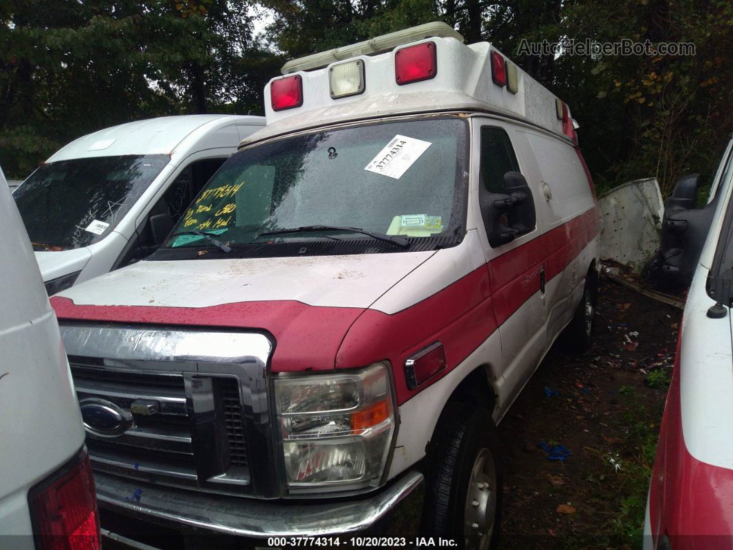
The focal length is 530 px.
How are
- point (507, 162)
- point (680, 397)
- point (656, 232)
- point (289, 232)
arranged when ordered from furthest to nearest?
1. point (656, 232)
2. point (507, 162)
3. point (289, 232)
4. point (680, 397)

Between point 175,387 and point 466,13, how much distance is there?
512 inches

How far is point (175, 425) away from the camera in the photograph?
1.93 metres

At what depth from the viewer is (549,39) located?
32.7 ft

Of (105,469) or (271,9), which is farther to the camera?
(271,9)

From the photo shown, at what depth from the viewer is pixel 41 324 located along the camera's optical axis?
1.21 meters

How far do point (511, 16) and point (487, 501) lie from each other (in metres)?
12.4

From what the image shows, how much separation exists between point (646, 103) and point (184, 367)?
31.8ft

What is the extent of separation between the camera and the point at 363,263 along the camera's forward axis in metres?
2.27

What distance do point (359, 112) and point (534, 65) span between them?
33.0 ft

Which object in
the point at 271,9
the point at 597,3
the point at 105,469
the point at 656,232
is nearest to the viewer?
the point at 105,469

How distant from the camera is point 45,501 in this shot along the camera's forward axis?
1.16m

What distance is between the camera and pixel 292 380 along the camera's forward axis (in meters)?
1.73

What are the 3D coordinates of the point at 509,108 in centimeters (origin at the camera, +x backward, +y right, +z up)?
(-367, 98, 115)

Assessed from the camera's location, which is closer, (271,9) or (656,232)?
(656,232)

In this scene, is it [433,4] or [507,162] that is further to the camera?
[433,4]

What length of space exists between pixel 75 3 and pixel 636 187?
387 inches

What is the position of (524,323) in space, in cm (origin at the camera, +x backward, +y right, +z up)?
(-304, 90, -28)

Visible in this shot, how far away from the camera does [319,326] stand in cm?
179

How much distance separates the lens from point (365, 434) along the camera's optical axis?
68.5 inches

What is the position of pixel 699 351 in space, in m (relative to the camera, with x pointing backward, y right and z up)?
(-1.69, 1.06, -0.24)

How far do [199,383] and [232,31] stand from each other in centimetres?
1595

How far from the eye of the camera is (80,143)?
216 inches
